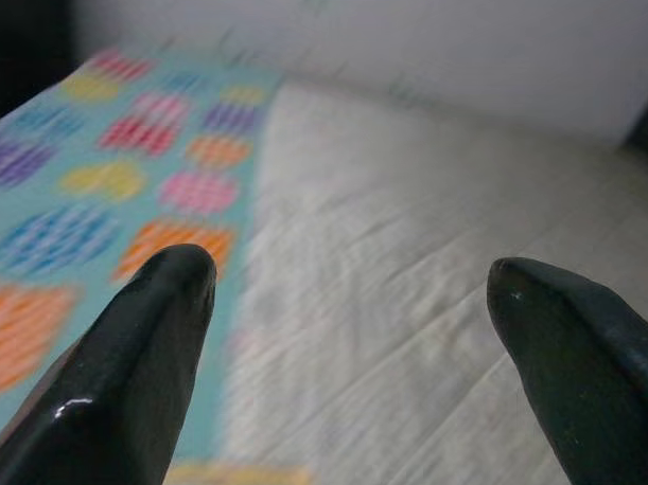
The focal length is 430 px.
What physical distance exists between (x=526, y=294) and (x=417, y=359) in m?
0.486

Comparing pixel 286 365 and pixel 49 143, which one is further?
pixel 49 143

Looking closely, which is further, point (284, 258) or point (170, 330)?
point (284, 258)

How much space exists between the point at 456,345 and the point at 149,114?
778 millimetres

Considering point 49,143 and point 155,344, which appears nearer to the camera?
point 155,344

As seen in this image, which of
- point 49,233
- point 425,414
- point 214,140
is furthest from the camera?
point 214,140

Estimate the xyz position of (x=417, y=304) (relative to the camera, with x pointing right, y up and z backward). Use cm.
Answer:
(13.7, -9.1, -62.8)

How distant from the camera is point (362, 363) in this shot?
520mm

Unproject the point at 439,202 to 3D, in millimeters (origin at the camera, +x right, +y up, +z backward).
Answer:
(240, 82, -894)

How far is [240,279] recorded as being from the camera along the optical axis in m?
0.596

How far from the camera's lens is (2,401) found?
39.5 centimetres

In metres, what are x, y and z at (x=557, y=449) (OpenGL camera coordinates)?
(0.042, -0.037, -0.076)

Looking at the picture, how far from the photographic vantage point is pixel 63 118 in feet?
2.760

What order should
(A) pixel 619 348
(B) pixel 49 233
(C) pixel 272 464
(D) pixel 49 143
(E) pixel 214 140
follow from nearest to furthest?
(A) pixel 619 348 → (C) pixel 272 464 → (B) pixel 49 233 → (D) pixel 49 143 → (E) pixel 214 140

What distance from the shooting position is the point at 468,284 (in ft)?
2.265

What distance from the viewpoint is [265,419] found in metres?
0.438

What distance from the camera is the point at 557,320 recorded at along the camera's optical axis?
0.243 feet

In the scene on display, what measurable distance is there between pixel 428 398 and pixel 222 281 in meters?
0.303

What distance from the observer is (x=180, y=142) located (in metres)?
0.868

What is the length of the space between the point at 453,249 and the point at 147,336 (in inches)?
29.32

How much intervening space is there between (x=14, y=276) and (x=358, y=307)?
1.415ft

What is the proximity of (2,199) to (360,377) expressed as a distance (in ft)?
1.866

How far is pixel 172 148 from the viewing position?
843 mm
